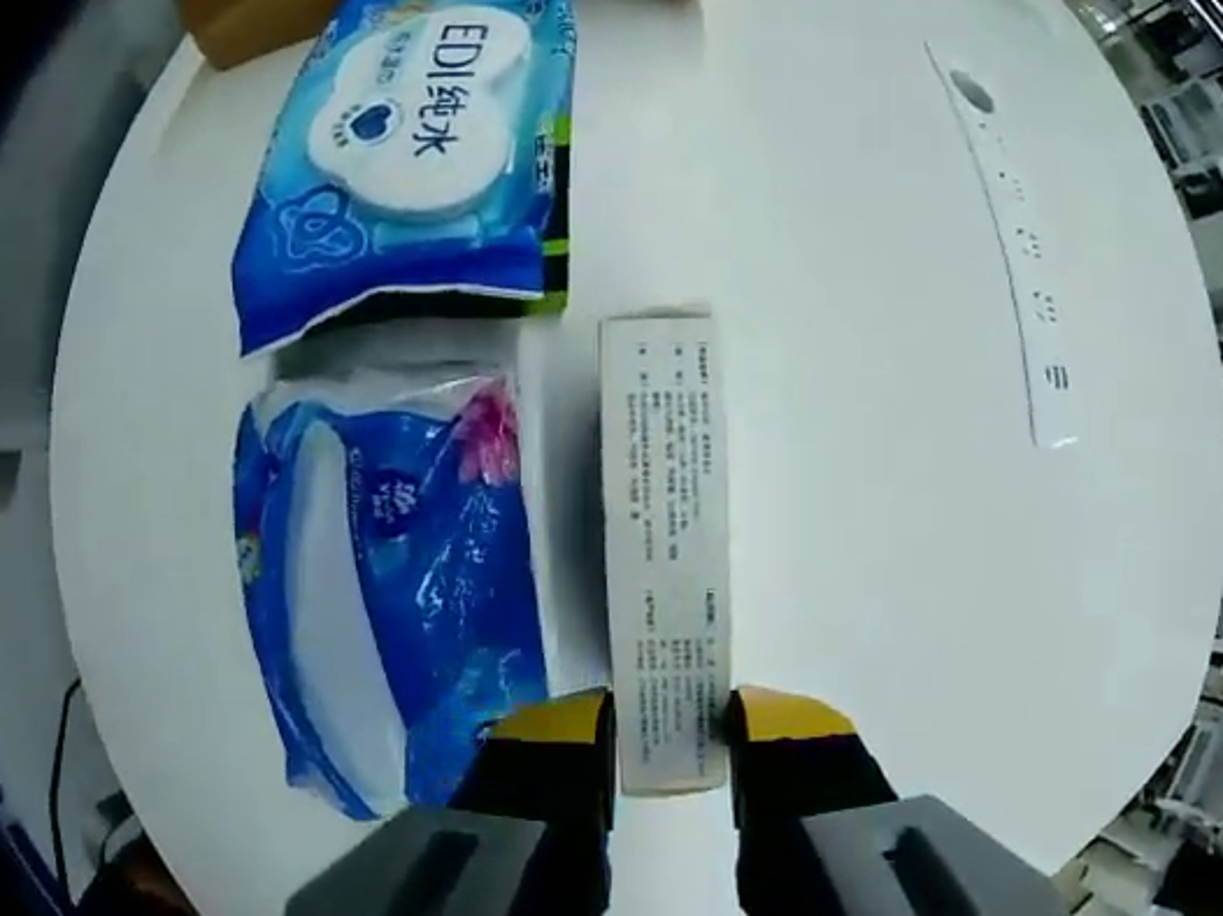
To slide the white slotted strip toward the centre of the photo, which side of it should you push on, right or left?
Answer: right
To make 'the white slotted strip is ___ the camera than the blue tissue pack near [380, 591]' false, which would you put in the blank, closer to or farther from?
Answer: closer to
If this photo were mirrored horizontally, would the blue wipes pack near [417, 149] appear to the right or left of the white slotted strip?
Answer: right
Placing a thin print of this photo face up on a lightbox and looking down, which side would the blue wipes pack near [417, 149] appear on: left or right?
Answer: left
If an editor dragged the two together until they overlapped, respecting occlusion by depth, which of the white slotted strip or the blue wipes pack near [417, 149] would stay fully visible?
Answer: the blue wipes pack
